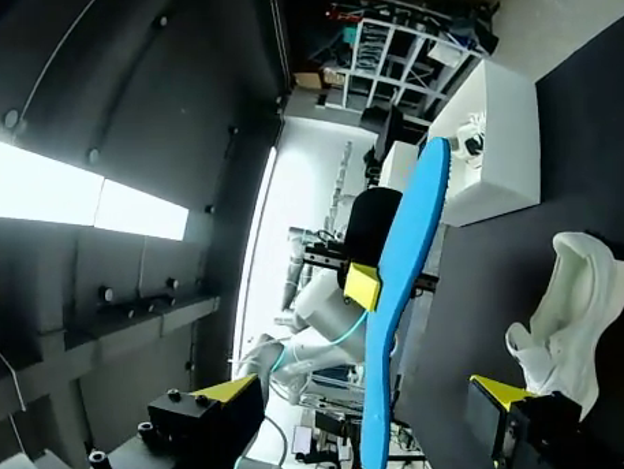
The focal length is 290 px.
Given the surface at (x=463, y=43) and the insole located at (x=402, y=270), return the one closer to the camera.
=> The insole located at (x=402, y=270).
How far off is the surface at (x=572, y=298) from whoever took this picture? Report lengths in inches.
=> ~9.9 in.
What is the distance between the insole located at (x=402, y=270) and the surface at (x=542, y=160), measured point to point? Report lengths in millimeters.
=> ~492 mm.
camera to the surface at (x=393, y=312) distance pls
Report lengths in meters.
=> ~0.149 m.
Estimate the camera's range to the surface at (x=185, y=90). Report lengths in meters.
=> ~3.119 m.
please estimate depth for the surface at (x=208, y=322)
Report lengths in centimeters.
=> ~483.2 cm.
